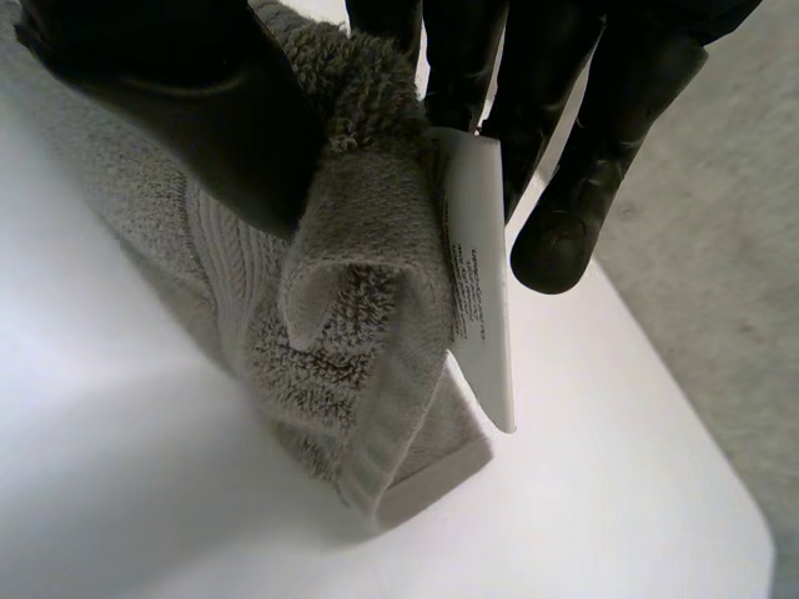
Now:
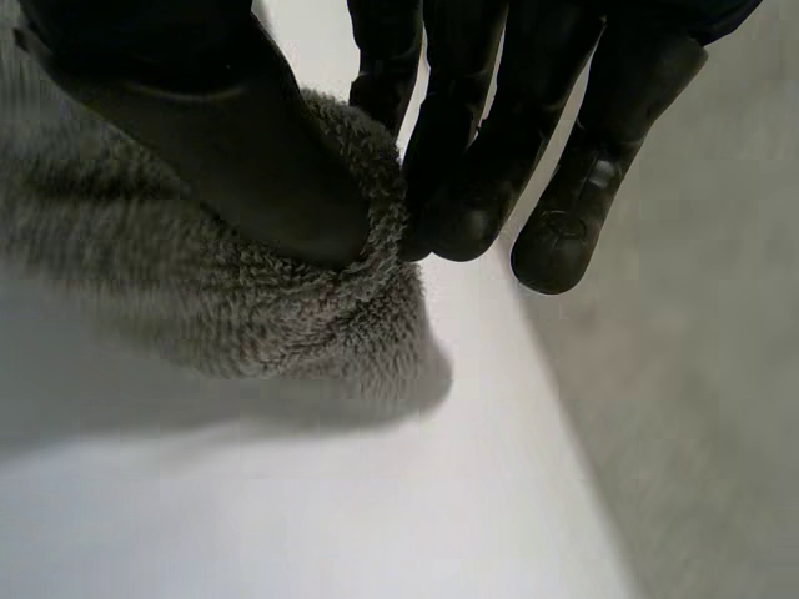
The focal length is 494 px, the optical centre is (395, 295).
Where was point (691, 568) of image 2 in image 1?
[776, 425]
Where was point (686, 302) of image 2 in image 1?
[721, 169]
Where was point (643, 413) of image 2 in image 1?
[700, 287]
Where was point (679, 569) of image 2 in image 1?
[765, 428]
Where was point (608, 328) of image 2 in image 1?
[650, 214]
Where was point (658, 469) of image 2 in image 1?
[725, 337]
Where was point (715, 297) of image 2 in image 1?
[751, 156]
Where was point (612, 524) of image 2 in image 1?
[686, 396]
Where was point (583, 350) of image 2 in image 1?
[630, 240]
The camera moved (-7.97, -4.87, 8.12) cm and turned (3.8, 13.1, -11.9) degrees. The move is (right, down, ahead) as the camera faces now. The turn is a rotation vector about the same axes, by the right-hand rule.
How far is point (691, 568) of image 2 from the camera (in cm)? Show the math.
Match in image 1: (776, 425)
Lens distortion: small
Corrected for the turn = (776, 425) rotated by (-3.8, -13.1, 11.9) degrees = (595, 499)
Disparity in x = 595 - 691 = -96 px
Pixels from centre = 595 - 395 = 200 px
Depth = (focal length * move right - pixels from centre * move ahead) / disparity = (494 * (-7.97) - 200 * 8.12) / (-96) = (-3937.18 - 1624) / (-96) = -5561.18 / (-96) = 57.9 cm
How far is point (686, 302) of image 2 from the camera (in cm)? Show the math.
Match in image 1: (721, 169)
Lens distortion: small
Corrected for the turn = (721, 169) rotated by (-3.8, -13.1, 11.9) degrees = (589, 266)
Disparity in x = 589 - 686 = -97 px
Pixels from centre = 589 - 395 = 194 px
Depth = (focal length * move right - pixels from centre * move ahead) / disparity = (494 * (-7.97) - 194 * 8.12) / (-97) = (-3937.18 - 1575.28) / (-97) = -5512.46 / (-97) = 56.8 cm
